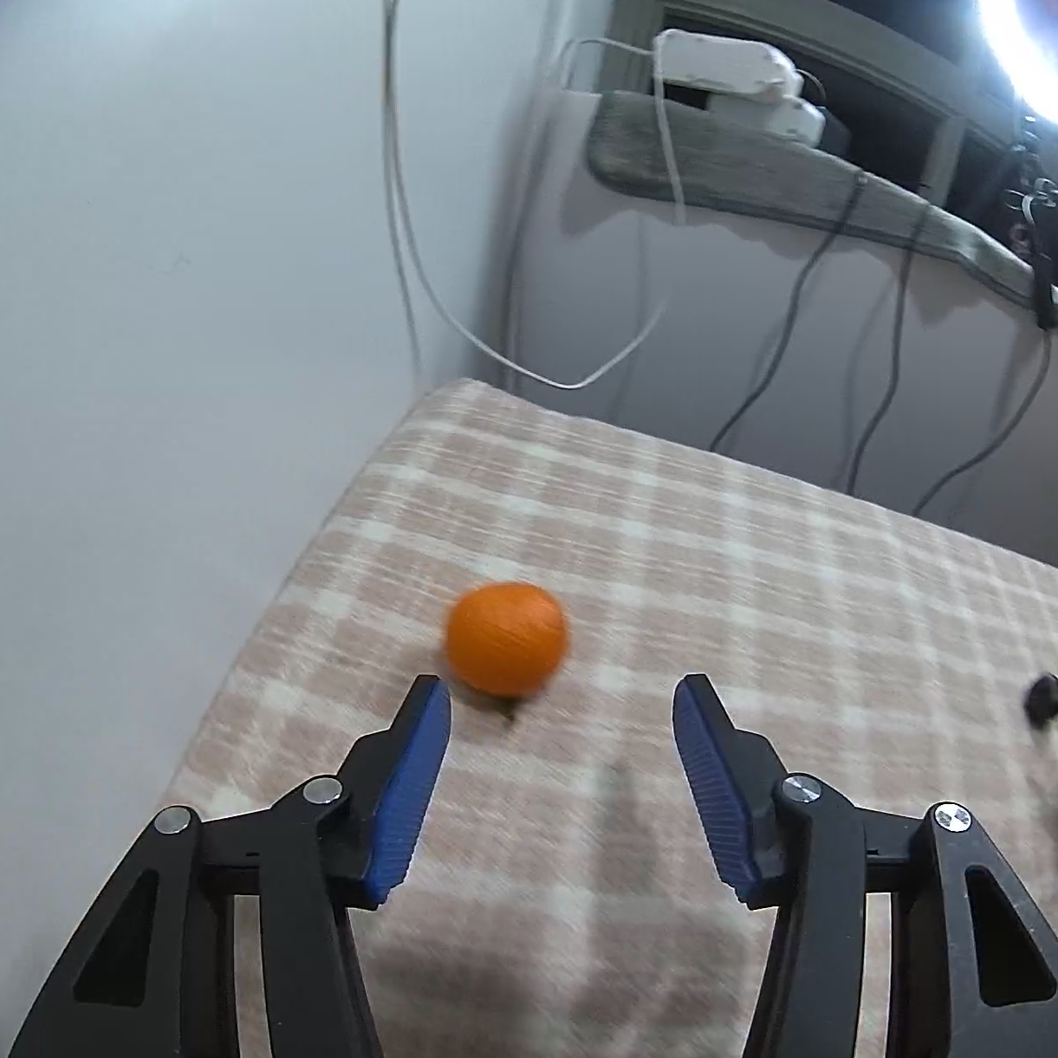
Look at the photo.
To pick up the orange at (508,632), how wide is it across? Around 35 mm across.
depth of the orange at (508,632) Its depth is about 147 mm.
